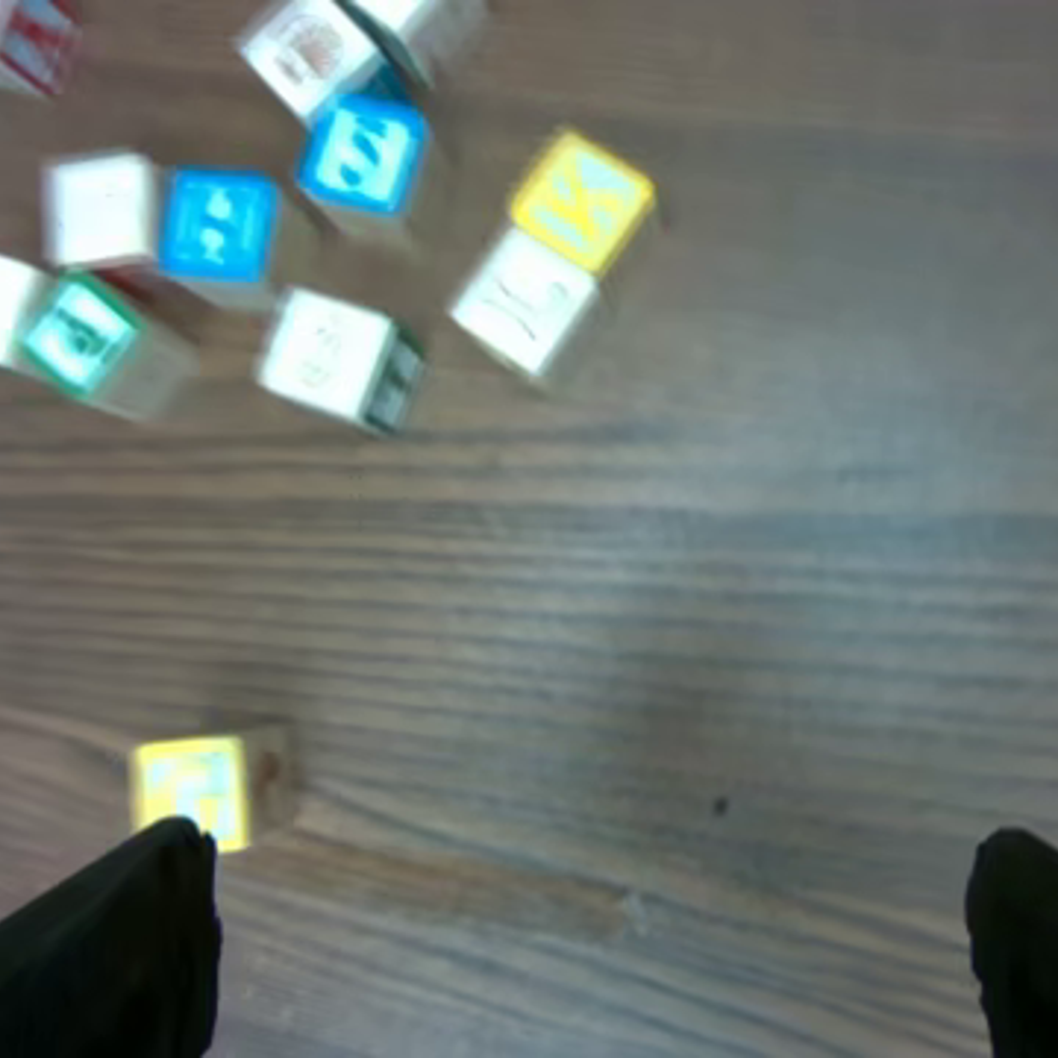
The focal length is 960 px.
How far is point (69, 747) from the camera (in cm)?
28.9
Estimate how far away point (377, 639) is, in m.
0.281
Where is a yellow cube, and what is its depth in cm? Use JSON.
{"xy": [216, 780], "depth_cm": 25.1}
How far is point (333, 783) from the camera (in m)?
0.278
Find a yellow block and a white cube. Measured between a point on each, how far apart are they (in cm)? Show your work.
Yellow block: at (586, 195), depth ≈ 25.5 cm
White cube: at (339, 365), depth ≈ 25.9 cm
Gap across the image ≈ 8.1 cm
Depth gap = 25.9 - 25.5 = 0.4 cm
Distance = √(gap across the image² + depth gap²) = √(8.1² + 0.4²) = 8.1 cm
